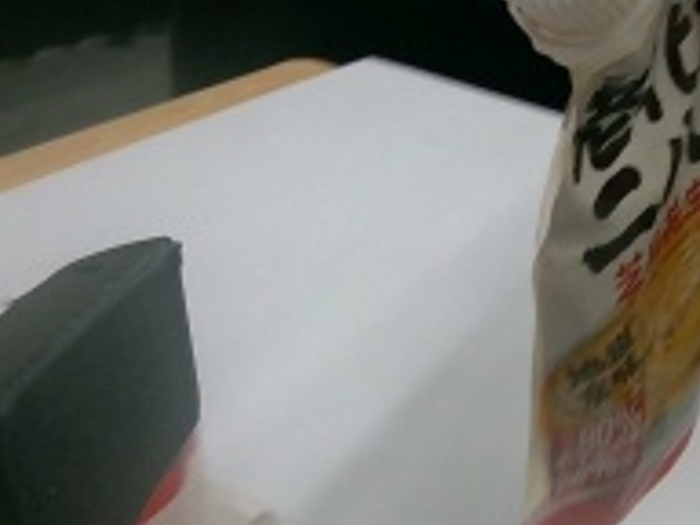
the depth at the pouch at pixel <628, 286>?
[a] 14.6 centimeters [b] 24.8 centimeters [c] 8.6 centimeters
a

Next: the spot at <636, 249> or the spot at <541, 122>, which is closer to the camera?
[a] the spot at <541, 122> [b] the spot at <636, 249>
b

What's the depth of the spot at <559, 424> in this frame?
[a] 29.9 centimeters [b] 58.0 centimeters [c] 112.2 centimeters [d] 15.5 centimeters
d

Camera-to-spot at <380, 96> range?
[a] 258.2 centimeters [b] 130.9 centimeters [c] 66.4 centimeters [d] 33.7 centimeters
c

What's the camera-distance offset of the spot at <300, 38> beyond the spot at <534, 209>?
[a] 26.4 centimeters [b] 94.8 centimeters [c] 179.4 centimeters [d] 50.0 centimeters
b

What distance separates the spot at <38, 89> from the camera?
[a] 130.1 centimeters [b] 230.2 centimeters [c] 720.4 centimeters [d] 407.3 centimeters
b

